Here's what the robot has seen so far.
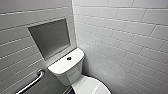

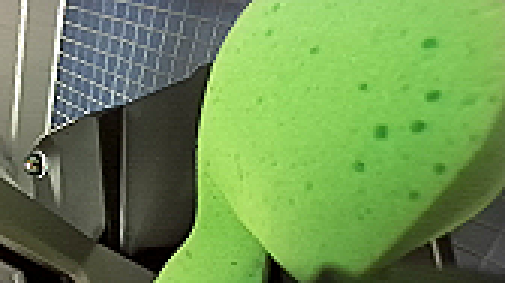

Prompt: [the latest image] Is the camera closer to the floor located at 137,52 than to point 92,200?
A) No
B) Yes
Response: A

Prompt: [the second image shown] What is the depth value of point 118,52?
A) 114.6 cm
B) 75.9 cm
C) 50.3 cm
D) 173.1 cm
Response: B

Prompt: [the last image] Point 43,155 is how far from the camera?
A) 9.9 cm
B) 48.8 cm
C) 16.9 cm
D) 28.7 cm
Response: B

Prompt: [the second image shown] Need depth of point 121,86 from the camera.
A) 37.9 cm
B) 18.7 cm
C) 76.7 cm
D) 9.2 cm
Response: C

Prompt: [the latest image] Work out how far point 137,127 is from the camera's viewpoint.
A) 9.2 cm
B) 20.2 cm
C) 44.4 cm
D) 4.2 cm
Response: C

